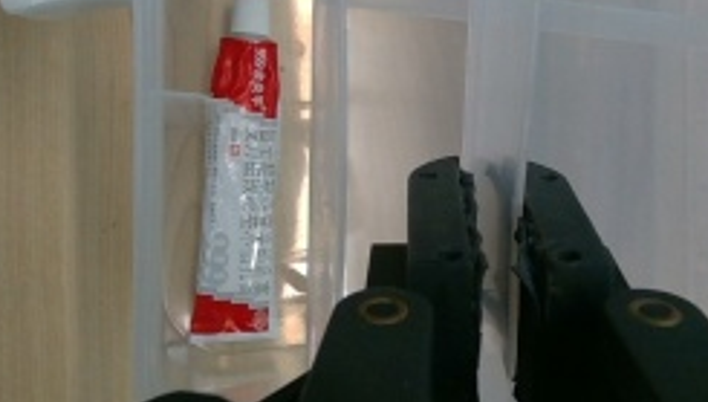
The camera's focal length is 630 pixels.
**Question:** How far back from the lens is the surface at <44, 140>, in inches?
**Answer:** 9.5 inches

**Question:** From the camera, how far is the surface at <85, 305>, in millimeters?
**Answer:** 247 millimeters

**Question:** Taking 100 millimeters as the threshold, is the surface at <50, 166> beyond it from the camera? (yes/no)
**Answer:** yes

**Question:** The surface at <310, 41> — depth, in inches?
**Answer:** 10.5 inches

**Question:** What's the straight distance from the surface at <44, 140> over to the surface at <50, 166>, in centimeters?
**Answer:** 1.0 centimeters

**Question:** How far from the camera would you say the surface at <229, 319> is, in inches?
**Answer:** 9.8 inches

